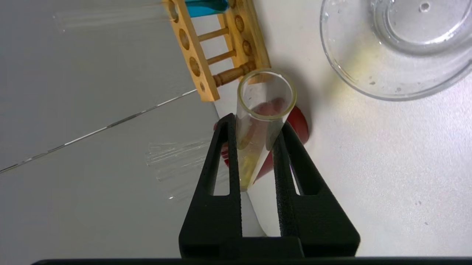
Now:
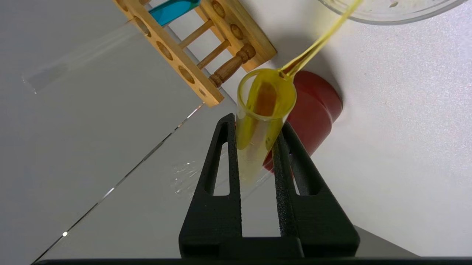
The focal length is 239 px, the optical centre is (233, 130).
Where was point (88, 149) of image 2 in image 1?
[58, 96]
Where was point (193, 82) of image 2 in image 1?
[197, 75]
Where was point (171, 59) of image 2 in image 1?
[187, 48]
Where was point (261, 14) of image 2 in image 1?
[272, 43]
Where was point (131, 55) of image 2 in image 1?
[136, 24]
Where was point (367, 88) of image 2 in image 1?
[332, 131]
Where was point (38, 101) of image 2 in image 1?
[22, 29]
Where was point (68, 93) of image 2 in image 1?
[58, 34]
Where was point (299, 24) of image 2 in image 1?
[300, 64]
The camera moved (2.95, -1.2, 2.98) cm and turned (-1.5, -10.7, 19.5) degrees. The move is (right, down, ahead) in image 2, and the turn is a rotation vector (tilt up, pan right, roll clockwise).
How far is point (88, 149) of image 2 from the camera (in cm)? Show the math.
Same point in image 1: (58, 96)
Lens distortion: small
With the camera's turn undone = (58, 96) rotated by (1.5, 10.7, -19.5) degrees = (116, 141)
Parallax in x = 116 - 88 = 28 px
Pixels from centre = 116 - 233 = -117 px
Depth = (focal length · move right - pixels from centre · move ahead) / parallax = (239 · 2.95 - (-117) · 2.98) / 28 = (705.05 - (-348.66)) / 28 = 1053.71 / 28 = 37.6 cm
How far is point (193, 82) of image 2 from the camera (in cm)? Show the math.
Same point in image 1: (197, 75)
Lens distortion: small
With the camera's turn undone = (197, 75) rotated by (1.5, 10.7, -19.5) degrees = (224, 77)
Parallax in x = 224 - 193 = 31 px
Pixels from centre = 224 - 233 = -9 px
Depth = (focal length · move right - pixels from centre · move ahead) / parallax = (239 · 2.95 - (-9) · 2.98) / 31 = (705.05 - (-26.82)) / 31 = 731.87 / 31 = 23.6 cm
